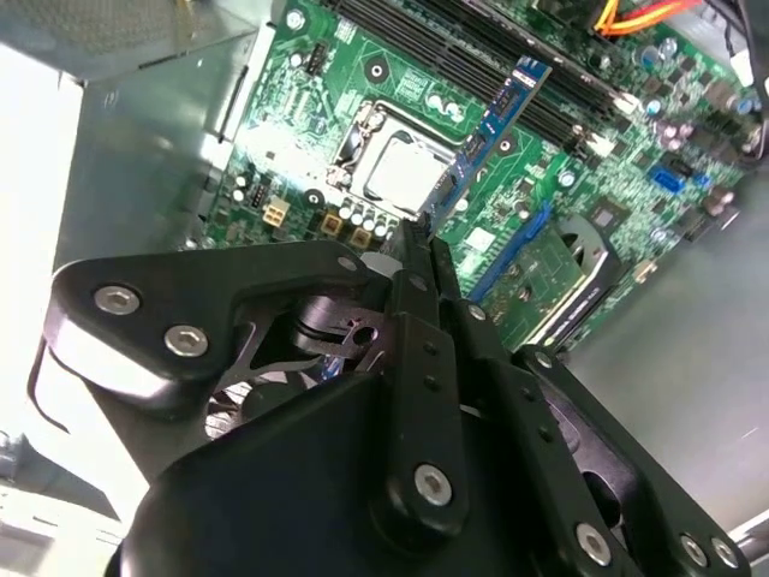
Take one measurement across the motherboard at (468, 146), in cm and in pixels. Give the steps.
Physical span ≈ 25.0 cm
Endpoints: (261, 75), (711, 229)
Span in the image = √((711 − 261)² + (229 − 75)²) = 476 px
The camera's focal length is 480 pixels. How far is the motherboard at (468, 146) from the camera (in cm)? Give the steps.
Depth = focal length × physical span ÷ span in the image = 480 × 25.0 ÷ 476 = 25.2 cm
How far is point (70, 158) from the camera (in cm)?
11.0
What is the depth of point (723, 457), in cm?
20.4
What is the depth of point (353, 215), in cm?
26.3
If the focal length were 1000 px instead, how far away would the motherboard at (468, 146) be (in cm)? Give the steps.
Depth = focal length × physical span ÷ span in the image = 1000 × 25.0 ÷ 476 = 52.5 cm
